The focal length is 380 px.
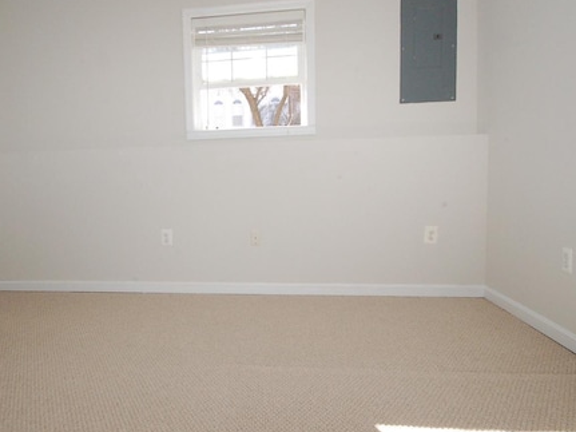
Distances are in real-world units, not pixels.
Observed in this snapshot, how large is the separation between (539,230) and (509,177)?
43 cm

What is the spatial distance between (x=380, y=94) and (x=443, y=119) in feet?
1.65

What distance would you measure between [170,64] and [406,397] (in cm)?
274

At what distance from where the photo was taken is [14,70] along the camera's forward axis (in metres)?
2.94

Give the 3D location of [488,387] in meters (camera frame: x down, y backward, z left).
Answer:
(0.74, -1.88, -0.86)

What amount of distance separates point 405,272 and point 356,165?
0.90 metres

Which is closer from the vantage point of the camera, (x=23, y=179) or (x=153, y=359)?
(x=153, y=359)

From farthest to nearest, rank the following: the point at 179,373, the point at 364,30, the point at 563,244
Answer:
the point at 364,30
the point at 563,244
the point at 179,373

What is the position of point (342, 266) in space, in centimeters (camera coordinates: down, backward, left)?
(39, -311, -40)

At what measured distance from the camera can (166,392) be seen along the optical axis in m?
1.69

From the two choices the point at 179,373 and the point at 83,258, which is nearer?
the point at 179,373

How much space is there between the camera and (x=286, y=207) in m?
3.06

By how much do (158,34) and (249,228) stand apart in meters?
1.75

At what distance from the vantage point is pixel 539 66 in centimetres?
238

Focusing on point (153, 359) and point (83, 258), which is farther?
point (83, 258)

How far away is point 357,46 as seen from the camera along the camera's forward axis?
2959mm

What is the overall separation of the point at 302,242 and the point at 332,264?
28cm

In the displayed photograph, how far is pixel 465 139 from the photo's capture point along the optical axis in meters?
2.99

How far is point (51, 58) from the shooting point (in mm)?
2930

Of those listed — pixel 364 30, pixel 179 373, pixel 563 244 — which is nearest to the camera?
pixel 179 373

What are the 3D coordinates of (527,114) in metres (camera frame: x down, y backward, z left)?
(-0.63, -2.51, -1.43)

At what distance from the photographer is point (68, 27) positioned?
2.91 m

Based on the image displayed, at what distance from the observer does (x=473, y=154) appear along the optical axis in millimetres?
3002
